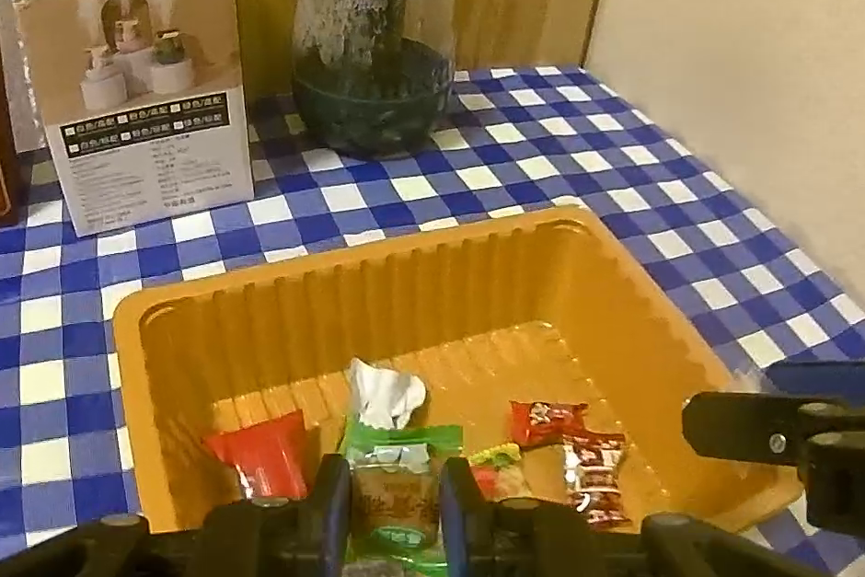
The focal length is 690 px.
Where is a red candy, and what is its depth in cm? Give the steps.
Pixel: (536, 422)
Opposite edges: (511, 424), (584, 424)
Size in pixels = 584 - 511 = 73 px
Physical size ≈ 3.9 cm
Depth = focal length × physical size / size in pixels = 690 × 3.9 / 73 = 36.9 cm
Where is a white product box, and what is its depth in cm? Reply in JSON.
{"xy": [127, 16], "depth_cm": 35.3}
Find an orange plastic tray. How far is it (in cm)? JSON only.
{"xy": [531, 306], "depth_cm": 41.0}
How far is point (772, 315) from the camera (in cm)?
44.1
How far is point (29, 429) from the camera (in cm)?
33.0
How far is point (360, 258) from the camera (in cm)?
35.2
